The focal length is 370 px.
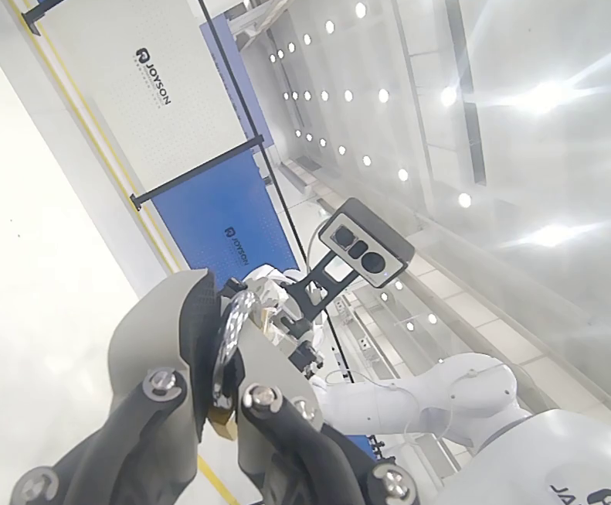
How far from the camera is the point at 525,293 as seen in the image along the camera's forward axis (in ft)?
19.485

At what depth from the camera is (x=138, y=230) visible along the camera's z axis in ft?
9.654

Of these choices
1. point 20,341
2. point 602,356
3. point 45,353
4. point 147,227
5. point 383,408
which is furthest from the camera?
point 602,356

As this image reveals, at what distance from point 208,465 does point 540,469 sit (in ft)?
6.949

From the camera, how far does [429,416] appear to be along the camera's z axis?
1.840 ft

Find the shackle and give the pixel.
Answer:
[230,325]

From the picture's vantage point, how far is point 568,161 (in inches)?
186.01

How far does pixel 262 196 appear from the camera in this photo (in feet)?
10.388

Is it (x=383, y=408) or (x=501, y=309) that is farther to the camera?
(x=501, y=309)

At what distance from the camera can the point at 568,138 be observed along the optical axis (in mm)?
4615

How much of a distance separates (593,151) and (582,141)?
0.155m

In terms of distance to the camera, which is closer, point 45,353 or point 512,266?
point 45,353

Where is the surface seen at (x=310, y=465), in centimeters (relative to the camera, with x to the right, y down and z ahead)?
(0.2, 4.5, 7.5)

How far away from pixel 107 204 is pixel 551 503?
9.246 feet

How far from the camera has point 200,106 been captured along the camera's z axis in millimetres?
2775

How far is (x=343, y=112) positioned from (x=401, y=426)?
27.341 feet

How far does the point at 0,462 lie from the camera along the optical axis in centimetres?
23.5

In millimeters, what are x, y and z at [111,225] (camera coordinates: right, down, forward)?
(-1367, -213, 2463)
